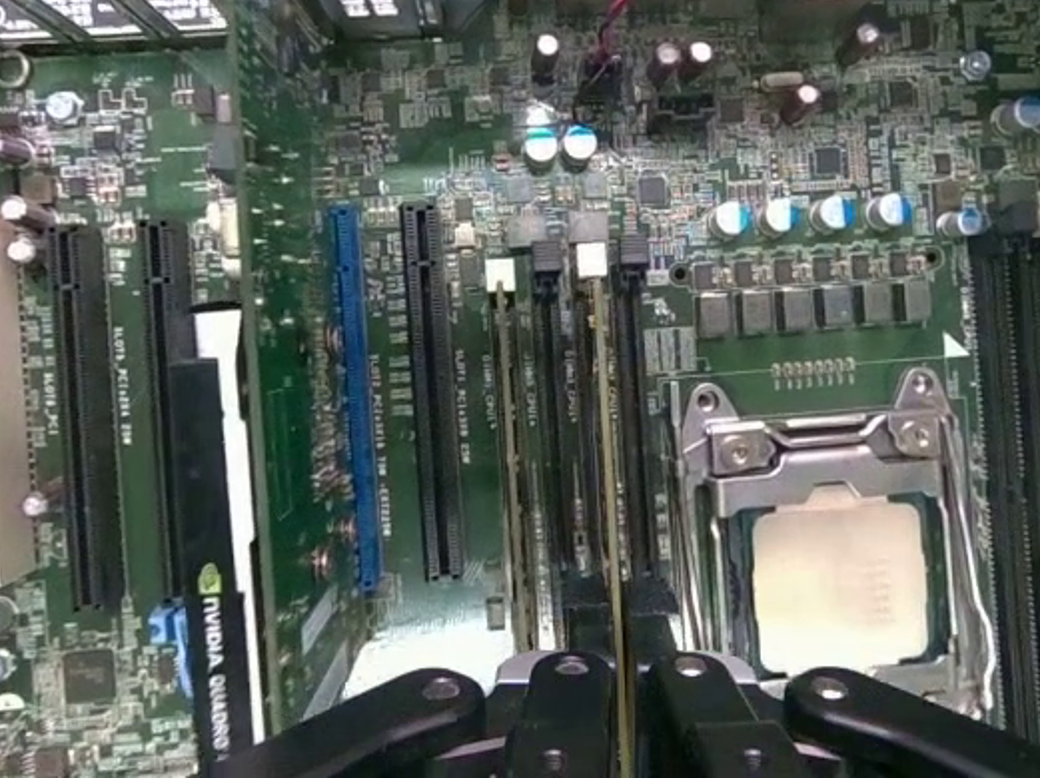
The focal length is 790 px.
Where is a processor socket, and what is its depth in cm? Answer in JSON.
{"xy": [839, 561], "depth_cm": 19.3}
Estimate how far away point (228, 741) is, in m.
0.12
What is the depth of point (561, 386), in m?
0.19
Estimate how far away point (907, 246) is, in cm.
20.2
